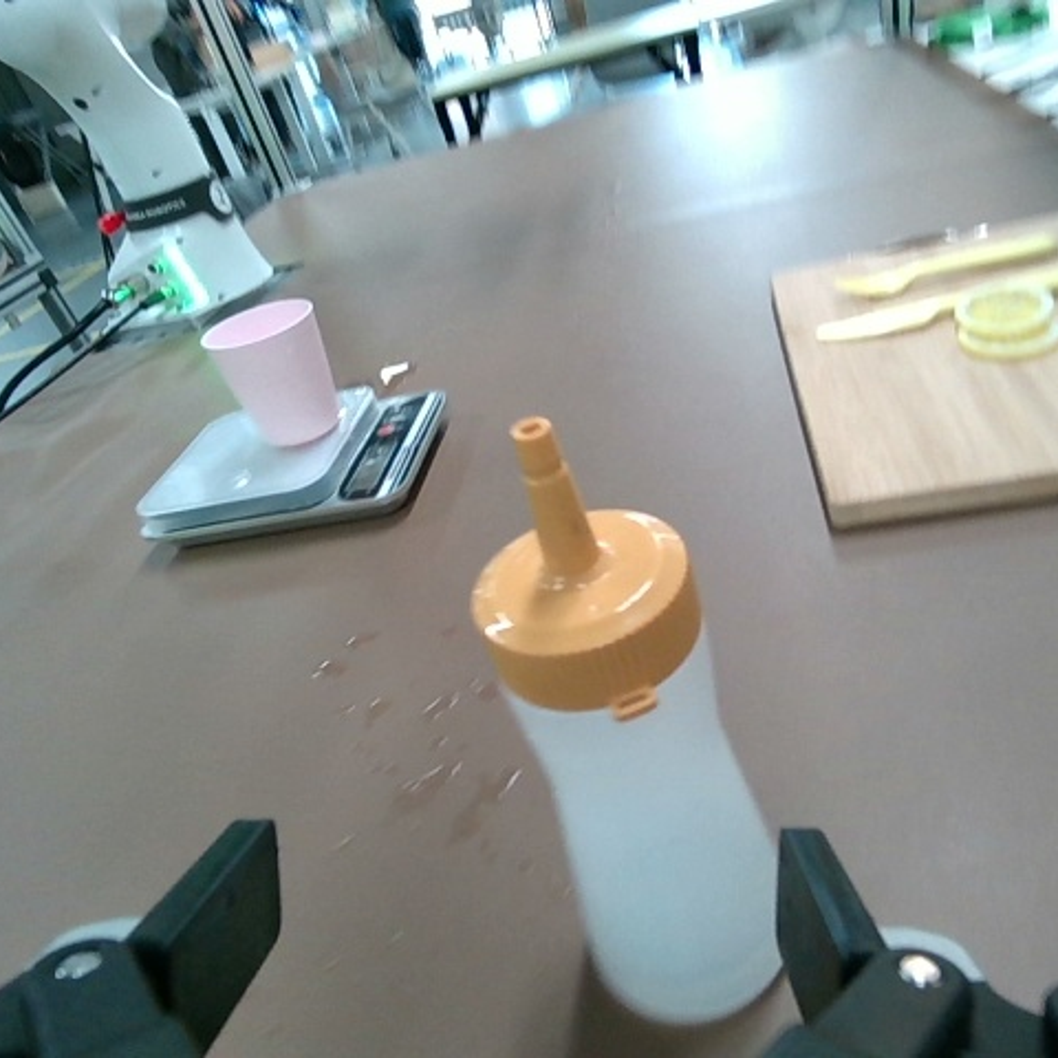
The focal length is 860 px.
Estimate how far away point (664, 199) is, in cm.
100.6
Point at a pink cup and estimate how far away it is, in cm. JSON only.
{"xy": [270, 353], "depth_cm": 55.0}
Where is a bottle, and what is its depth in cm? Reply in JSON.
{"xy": [589, 616], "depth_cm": 18.6}
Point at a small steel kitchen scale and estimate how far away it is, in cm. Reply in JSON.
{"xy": [236, 486], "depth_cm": 57.6}
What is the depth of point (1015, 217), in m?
0.72
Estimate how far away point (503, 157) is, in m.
1.44
